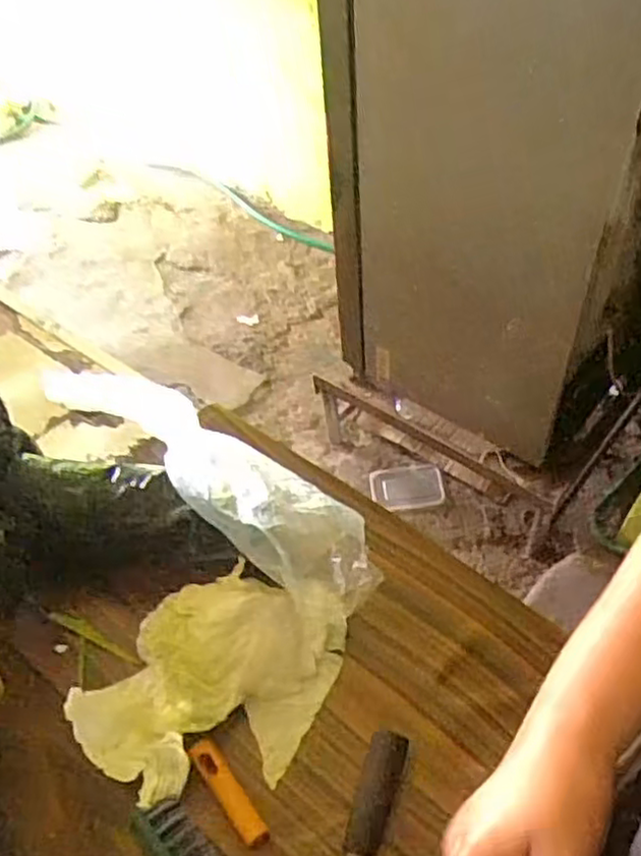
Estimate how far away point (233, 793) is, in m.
0.56
